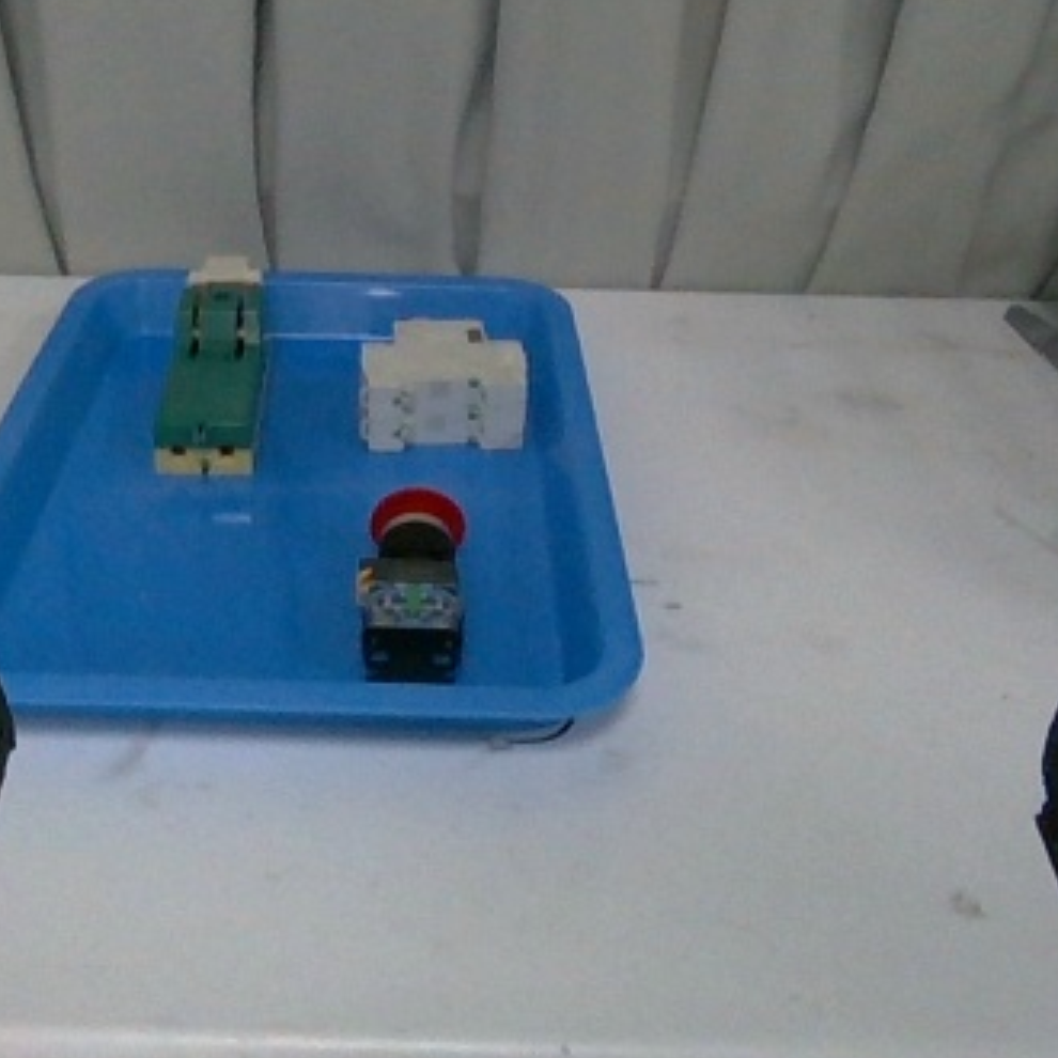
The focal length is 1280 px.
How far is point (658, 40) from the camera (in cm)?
64.6
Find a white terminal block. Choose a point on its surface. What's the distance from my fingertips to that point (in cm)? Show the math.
Where the fingertips would meet: pixel (502, 679), depth ≈ 10.2 cm
White terminal block: pixel (440, 395), depth ≈ 58.2 cm
Forward = object depth - fingertip depth = 58.2 - 10.2 = 48.0 cm
Right of the fingertips ≈ 1.4 cm
Down from the fingertips ≈ -2.8 cm
Straight-line distance = sqrt(forward^2 + right^2 + down^2) = sqrt(48.0^2 + 1.4^2 + (-2.8)^2) = 48.1 cm
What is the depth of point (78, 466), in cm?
57.9
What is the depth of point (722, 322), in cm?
71.6
